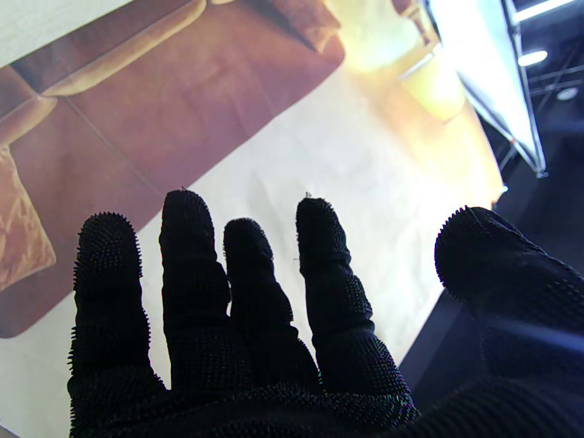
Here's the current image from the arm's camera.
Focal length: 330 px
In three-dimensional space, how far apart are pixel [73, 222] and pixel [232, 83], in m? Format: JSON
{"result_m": 0.459}
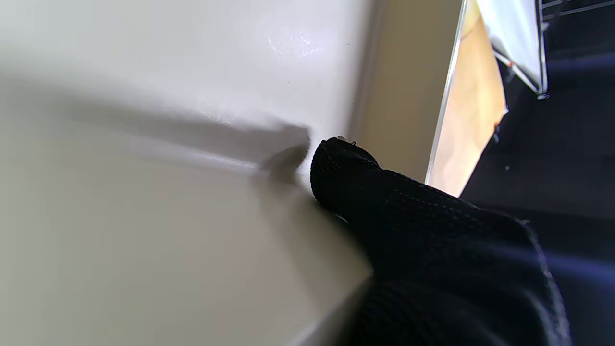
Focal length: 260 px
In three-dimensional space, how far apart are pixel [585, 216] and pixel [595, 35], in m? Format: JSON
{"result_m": 2.309}
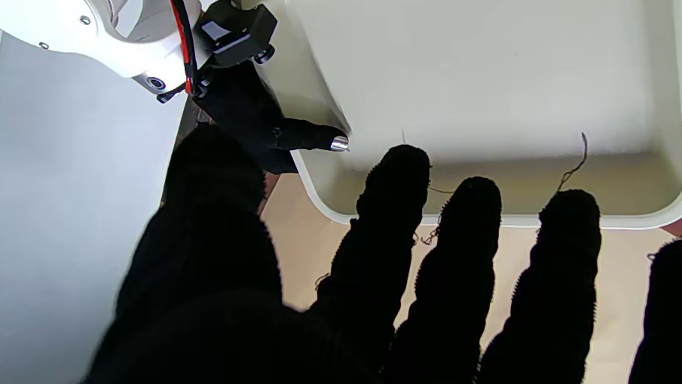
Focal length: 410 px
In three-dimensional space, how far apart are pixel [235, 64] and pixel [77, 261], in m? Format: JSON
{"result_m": 1.224}
